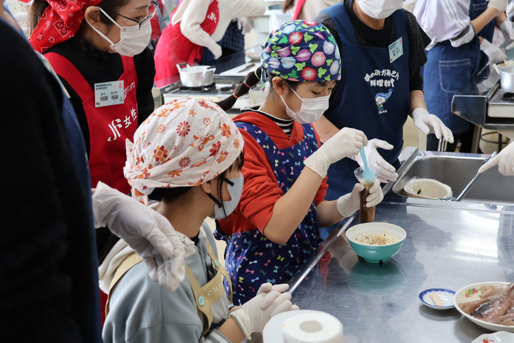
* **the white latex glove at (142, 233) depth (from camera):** 1.12 m
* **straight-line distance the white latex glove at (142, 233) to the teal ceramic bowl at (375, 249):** 0.58 m
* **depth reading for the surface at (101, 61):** 1.69 m
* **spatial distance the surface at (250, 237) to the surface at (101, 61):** 0.55 m
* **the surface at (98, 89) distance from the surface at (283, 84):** 0.44 m
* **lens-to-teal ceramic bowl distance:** 1.49 m
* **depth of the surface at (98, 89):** 1.66 m
